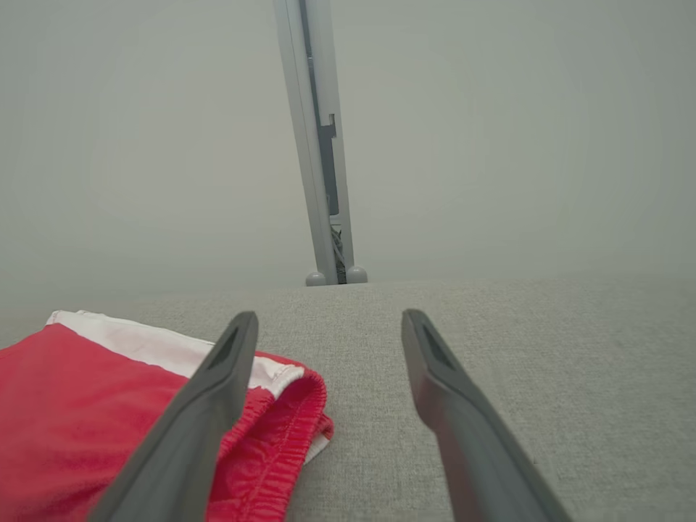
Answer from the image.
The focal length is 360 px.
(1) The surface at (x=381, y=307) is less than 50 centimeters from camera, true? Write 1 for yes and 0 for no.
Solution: 1
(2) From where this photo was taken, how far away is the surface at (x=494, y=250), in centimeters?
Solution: 66 centimeters
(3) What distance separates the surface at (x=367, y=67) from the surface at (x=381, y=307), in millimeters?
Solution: 400 millimeters
